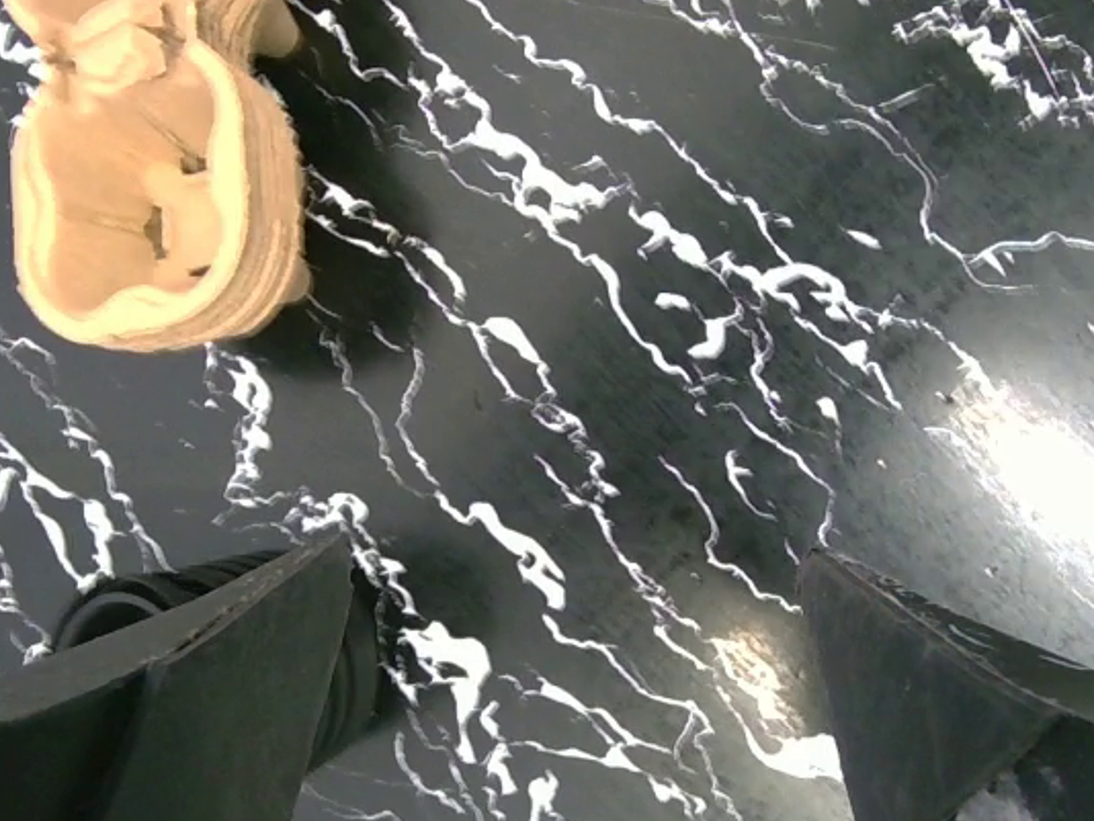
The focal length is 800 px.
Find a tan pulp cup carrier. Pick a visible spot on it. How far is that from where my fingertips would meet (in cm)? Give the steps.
Where the fingertips would meet: at (572, 568), depth ≈ 14.9 cm
Tan pulp cup carrier: at (150, 150), depth ≈ 31.9 cm
Forward = object depth − fingertip depth = 31.9 − 14.9 = 17.0 cm
Right of the fingertips ≈ -17.3 cm
Down from the fingertips ≈ -14.6 cm
Total distance = √(forward² + right² + down²) = √(17.0² + (-17.3)² + (-14.6)²) = 28.3 cm
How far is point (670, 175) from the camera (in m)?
0.295
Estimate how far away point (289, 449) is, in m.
0.344
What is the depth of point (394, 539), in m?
0.329
